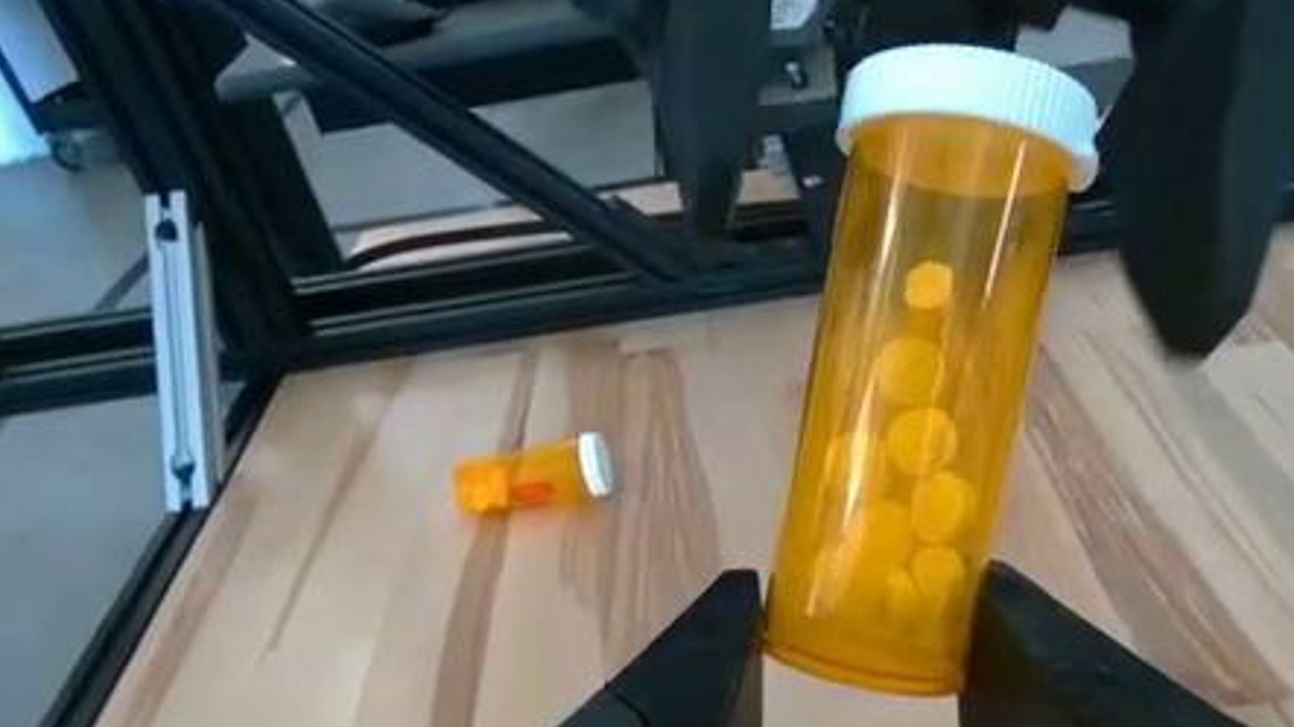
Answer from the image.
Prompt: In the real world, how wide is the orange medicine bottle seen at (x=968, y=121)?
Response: 2.2 cm

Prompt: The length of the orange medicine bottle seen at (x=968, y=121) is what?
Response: 6.6 cm

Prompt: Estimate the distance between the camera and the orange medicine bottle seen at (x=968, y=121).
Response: 9.5 cm

